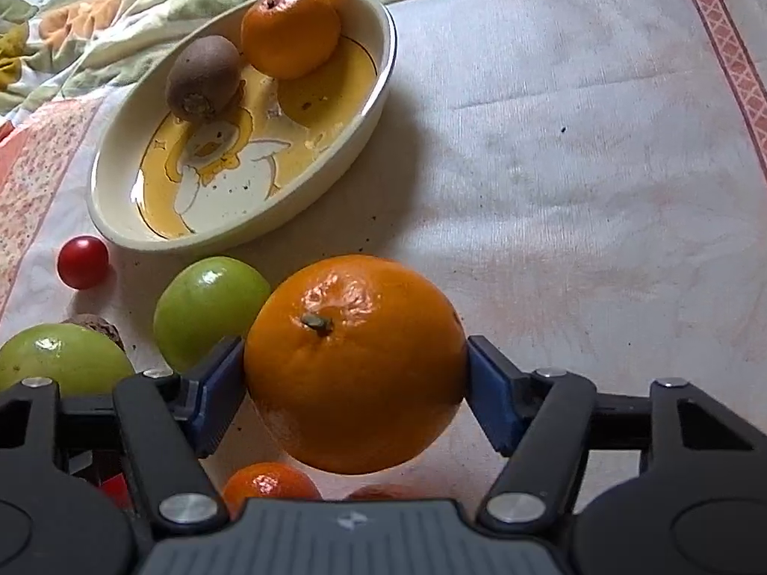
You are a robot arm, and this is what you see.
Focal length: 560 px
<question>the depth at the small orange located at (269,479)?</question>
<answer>It's about 16.8 centimeters away.</answer>
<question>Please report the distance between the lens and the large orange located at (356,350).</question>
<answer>11.6 centimeters from the camera.</answer>
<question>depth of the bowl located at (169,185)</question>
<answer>Its depth is about 32.3 centimeters.</answer>
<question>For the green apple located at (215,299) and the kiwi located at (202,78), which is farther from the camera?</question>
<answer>I'd go with the kiwi.</answer>
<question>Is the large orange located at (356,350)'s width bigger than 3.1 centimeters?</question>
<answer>yep</answer>
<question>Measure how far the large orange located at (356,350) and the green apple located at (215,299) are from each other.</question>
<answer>Approximately 10.2 centimeters.</answer>
